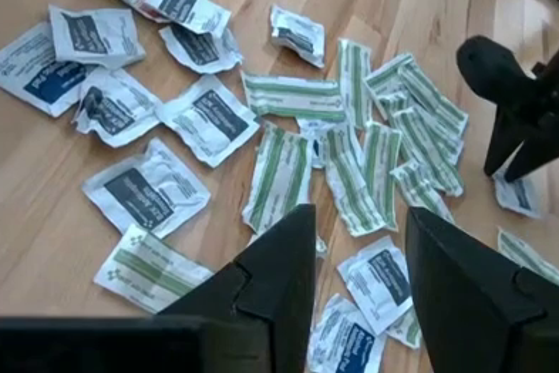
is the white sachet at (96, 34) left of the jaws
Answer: Yes
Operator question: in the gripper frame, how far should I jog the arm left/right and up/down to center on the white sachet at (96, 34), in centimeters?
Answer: Left: 15.5 cm and up: 2.8 cm
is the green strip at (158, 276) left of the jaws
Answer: Yes
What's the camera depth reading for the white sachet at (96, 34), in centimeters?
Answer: Around 28.8 cm
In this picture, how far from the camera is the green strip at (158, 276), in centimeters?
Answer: Around 24.6 cm
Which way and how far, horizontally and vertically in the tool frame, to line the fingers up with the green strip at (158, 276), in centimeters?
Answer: Left: 9.9 cm and down: 8.9 cm
